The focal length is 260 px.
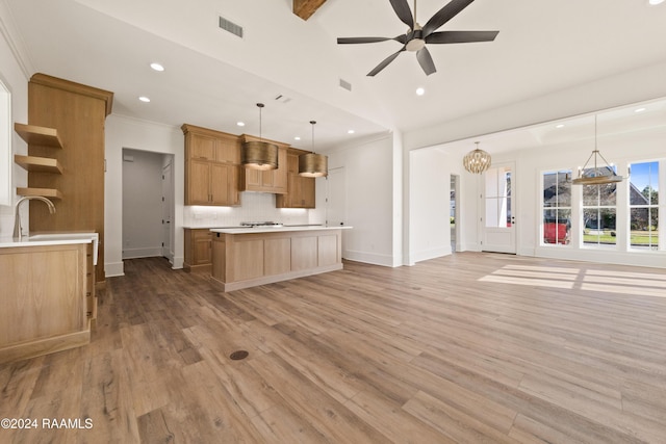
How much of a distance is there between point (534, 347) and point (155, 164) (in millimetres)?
8899

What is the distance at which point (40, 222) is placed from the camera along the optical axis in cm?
360

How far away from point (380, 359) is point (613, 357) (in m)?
1.87

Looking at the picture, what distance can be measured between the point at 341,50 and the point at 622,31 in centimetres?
365

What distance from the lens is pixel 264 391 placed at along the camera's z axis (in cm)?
165

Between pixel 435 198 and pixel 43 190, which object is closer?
pixel 43 190

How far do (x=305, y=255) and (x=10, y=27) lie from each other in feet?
14.7

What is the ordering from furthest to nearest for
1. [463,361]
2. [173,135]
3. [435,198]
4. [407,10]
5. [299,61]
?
[435,198], [173,135], [299,61], [407,10], [463,361]

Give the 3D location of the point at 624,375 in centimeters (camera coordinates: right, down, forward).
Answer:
(205, 108, 181)

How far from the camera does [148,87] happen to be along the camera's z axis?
388 cm

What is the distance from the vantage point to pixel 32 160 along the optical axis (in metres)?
2.94

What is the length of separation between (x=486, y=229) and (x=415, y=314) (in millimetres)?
6614

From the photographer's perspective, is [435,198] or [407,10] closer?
[407,10]

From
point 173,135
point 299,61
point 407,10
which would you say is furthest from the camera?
point 173,135

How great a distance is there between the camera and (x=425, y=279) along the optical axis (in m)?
4.67

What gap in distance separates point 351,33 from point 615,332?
503 cm

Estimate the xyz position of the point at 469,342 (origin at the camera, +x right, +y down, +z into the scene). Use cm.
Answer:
(122, 108, 230)

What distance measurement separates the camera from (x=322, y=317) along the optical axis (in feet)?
9.48

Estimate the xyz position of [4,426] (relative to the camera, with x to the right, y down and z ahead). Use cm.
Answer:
(-172, 107, 135)

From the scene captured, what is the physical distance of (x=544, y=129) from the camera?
5949mm

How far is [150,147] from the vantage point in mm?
5344

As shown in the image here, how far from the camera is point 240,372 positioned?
1.85 m

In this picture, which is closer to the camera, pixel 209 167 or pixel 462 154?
pixel 209 167
